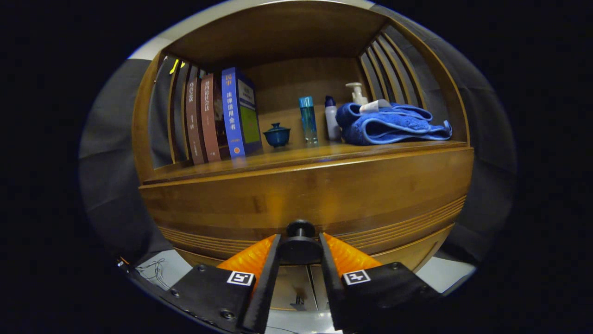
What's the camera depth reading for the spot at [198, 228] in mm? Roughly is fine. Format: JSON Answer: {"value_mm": 155}
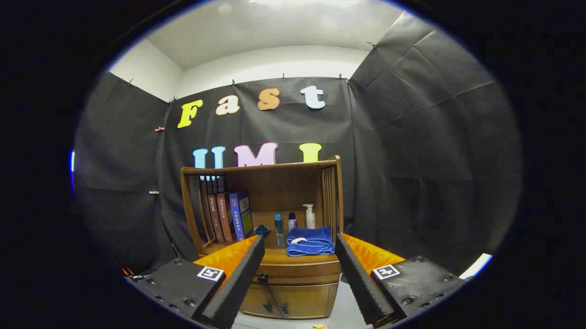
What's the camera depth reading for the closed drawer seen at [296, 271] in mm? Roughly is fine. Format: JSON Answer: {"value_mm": 398}
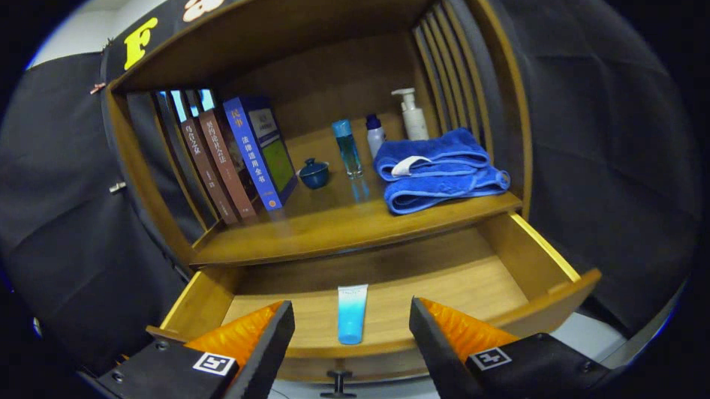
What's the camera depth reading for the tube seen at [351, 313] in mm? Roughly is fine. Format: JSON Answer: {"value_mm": 308}
